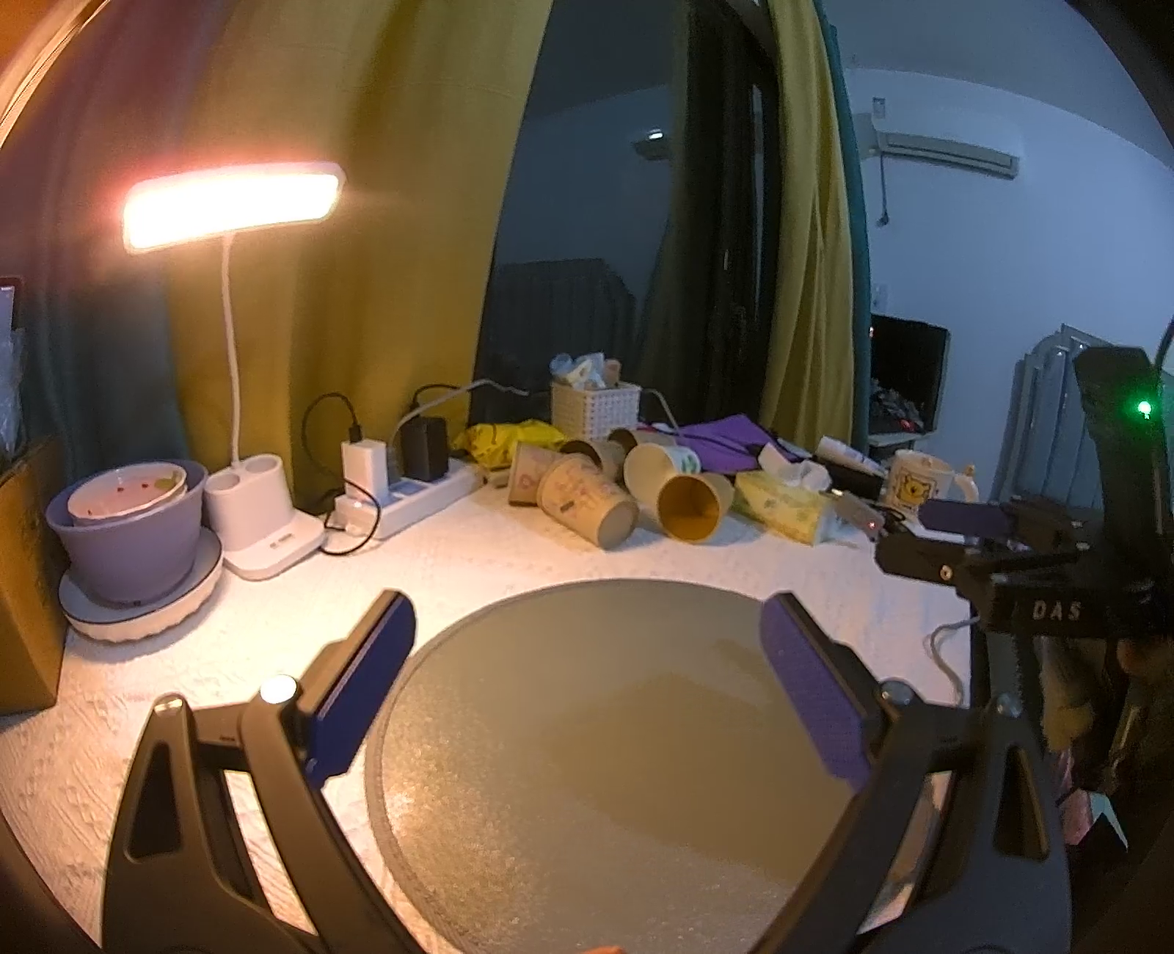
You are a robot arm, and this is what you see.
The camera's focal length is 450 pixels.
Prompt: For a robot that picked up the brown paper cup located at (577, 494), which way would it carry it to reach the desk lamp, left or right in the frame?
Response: left

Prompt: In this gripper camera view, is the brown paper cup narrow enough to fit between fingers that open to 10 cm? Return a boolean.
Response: true

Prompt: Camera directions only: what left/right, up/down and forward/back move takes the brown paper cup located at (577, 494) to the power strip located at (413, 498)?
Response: 17.0 cm to the left; 0.6 cm down; 1.8 cm forward

